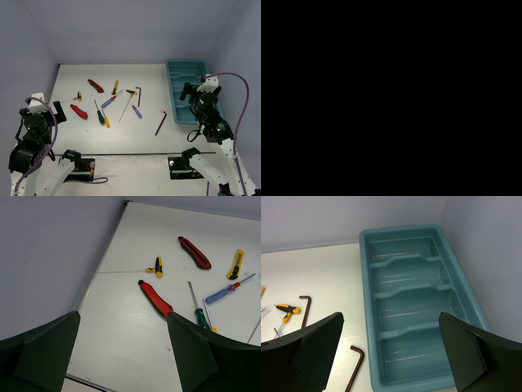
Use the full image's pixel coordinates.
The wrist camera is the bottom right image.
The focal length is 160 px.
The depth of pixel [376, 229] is 57.6 centimetres.
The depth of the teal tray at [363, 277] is 46.3 centimetres.
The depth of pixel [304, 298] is 52.8 centimetres.
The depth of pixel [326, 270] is 59.2 centimetres.
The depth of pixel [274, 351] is 6.5 centimetres.
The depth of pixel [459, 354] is 10.5 centimetres.
